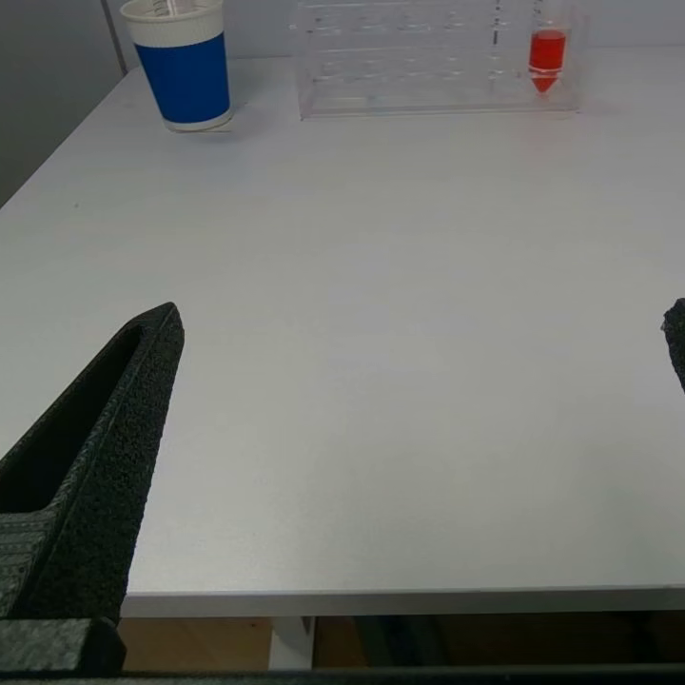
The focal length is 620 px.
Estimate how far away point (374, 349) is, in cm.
30.7
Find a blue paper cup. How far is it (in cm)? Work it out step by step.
Location: (166, 41)
Opposite edges: (142, 67), (226, 60)
Apparent size = sqrt((226 - 142)^2 + (67 - 60)^2) = 84 px
Physical size ≈ 6.5 cm
Distance from the camera = focal length * physical size / apparent size = 620 * 6.5 / 84 = 48.0 cm
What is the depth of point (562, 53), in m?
0.492
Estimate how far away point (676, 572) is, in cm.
21.6
